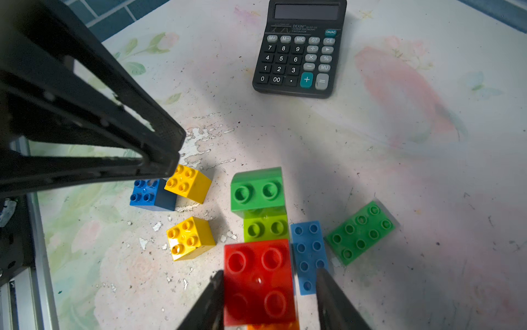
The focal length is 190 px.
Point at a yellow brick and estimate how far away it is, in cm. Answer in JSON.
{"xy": [191, 239], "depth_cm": 19.4}
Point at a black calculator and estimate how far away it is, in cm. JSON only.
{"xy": [295, 70], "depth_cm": 27.7}
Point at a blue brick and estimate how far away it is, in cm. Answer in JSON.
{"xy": [306, 231], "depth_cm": 19.7}
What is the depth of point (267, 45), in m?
0.294
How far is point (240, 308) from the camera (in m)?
0.085
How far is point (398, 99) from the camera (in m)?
0.262
